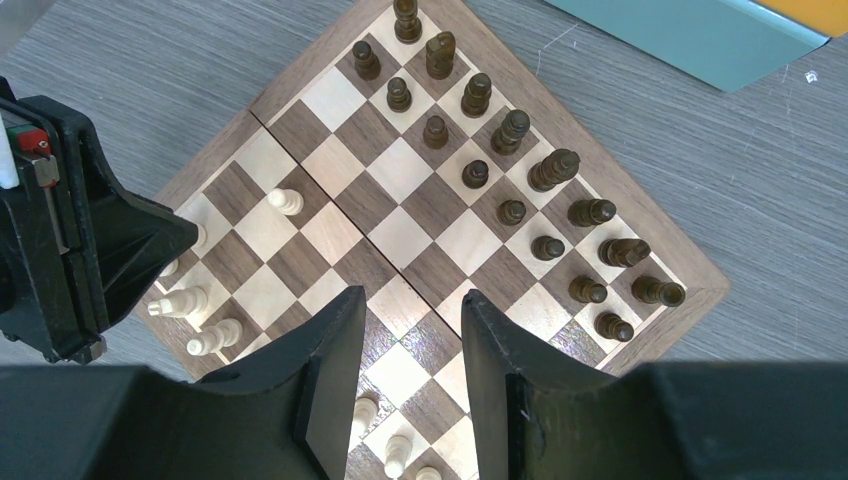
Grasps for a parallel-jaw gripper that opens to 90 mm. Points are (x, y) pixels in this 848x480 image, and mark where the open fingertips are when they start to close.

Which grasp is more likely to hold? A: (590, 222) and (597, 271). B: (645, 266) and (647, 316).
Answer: B

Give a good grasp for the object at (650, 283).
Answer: [[644, 320], [656, 261]]

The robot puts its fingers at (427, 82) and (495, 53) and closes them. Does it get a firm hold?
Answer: No

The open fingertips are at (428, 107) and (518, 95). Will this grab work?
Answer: No

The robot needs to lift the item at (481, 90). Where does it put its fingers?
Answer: [[441, 116], [510, 88]]

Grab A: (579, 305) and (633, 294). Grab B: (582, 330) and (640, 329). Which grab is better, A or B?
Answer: B

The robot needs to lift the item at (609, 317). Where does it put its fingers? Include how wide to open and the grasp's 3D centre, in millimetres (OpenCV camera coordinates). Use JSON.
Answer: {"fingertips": [[584, 330], [638, 319]], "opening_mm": 32, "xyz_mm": [114, 47, 255]}

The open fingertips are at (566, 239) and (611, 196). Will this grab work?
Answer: Yes

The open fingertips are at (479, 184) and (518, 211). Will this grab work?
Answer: No

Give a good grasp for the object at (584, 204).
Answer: [[556, 246], [614, 182]]

